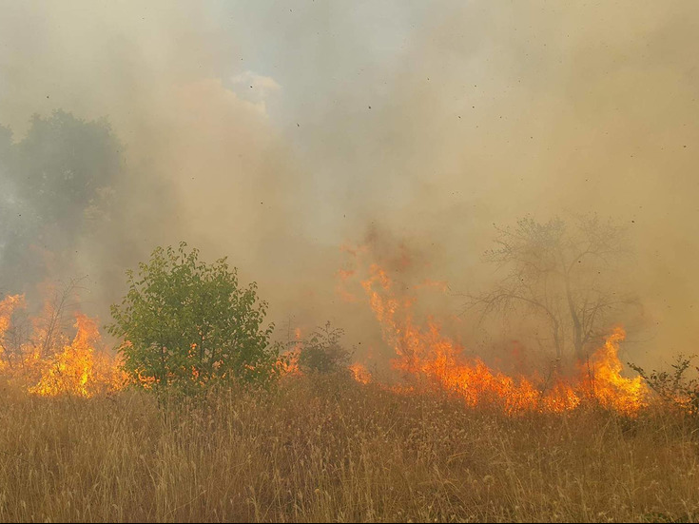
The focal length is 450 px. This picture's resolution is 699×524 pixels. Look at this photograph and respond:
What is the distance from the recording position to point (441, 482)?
15.2 ft

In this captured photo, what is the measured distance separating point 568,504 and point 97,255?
27.4 meters

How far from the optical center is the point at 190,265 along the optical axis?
760cm

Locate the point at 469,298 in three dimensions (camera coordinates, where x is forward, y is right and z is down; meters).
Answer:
(18.44, 4.99, 1.52)

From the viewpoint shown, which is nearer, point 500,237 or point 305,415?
point 305,415

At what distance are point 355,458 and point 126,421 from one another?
335cm

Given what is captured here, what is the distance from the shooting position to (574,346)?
16094 millimetres

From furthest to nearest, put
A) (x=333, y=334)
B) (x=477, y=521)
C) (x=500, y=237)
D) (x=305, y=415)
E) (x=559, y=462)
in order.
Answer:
(x=500, y=237) → (x=333, y=334) → (x=305, y=415) → (x=559, y=462) → (x=477, y=521)

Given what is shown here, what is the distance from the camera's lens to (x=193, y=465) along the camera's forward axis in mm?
4296

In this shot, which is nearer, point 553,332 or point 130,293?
point 130,293

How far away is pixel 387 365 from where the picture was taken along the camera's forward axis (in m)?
18.1

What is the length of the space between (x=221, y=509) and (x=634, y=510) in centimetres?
384

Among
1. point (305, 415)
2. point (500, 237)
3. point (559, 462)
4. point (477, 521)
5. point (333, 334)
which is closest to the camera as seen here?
point (477, 521)

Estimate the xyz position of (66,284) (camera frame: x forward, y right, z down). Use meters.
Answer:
(23.50, -14.69, 1.21)

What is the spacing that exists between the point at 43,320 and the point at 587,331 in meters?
24.0

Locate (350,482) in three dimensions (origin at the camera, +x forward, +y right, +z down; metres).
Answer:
(4.86, 0.01, 2.40)

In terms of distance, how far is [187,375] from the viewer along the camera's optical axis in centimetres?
714

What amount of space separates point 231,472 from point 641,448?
6.02 metres

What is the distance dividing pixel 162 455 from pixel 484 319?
48.9 ft

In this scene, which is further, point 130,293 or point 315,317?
point 315,317

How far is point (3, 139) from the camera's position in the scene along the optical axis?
26.9 metres

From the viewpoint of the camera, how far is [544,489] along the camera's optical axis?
4.66 meters

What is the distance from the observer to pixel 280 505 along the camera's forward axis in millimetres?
4345
